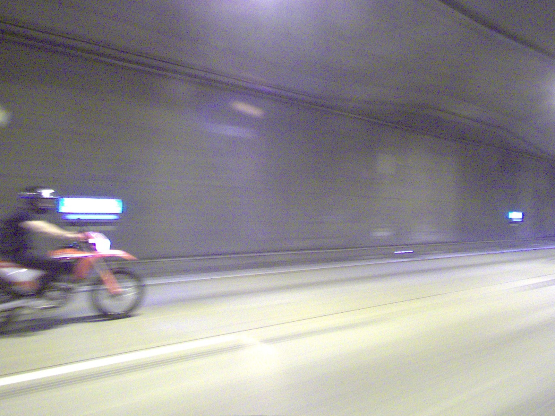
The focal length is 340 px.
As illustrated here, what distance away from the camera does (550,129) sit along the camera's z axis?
1793 cm

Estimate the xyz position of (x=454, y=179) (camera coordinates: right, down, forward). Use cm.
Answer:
(816, -129, 1630)

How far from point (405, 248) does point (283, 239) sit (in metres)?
5.04

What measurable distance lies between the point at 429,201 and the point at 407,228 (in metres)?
1.85

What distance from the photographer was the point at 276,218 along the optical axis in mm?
10662

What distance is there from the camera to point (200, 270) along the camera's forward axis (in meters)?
8.03

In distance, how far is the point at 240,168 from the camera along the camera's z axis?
9.89m

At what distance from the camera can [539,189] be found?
21.7 m

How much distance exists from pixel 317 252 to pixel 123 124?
678cm

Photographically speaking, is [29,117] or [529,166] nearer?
[29,117]

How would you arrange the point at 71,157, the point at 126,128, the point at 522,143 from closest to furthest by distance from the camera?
the point at 71,157
the point at 126,128
the point at 522,143

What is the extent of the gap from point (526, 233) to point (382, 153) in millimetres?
13533

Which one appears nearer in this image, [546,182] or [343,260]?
[343,260]

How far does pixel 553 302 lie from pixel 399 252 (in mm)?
6310

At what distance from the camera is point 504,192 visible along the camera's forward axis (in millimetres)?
19137

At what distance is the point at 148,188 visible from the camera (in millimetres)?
8458

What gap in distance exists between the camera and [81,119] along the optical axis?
752 centimetres

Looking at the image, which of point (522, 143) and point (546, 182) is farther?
point (546, 182)

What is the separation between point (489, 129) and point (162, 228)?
17.1 meters

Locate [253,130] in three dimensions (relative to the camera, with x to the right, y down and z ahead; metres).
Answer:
(-0.73, -2.20, 10.14)

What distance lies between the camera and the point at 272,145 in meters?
10.5

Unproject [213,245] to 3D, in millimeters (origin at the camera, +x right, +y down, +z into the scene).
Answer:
(-1802, 1012, 9515)

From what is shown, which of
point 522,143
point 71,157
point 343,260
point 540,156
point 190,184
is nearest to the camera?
point 71,157
